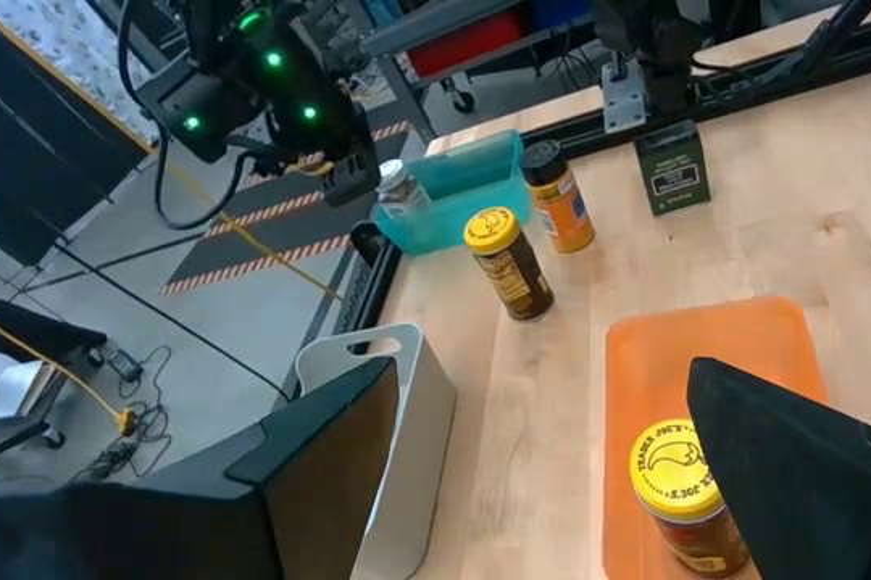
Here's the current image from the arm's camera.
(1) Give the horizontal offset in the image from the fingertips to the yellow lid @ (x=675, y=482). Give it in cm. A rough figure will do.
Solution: Right by 7cm
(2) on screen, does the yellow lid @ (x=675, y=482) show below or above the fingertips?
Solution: Below
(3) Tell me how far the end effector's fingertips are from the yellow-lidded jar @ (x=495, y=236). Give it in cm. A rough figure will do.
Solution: Roughly 34cm
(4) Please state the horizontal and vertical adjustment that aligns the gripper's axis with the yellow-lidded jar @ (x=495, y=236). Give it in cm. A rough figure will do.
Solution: Left by 1cm, then down by 5cm
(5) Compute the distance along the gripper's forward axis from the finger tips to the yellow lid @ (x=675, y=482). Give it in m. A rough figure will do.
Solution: Roughly 0.10m
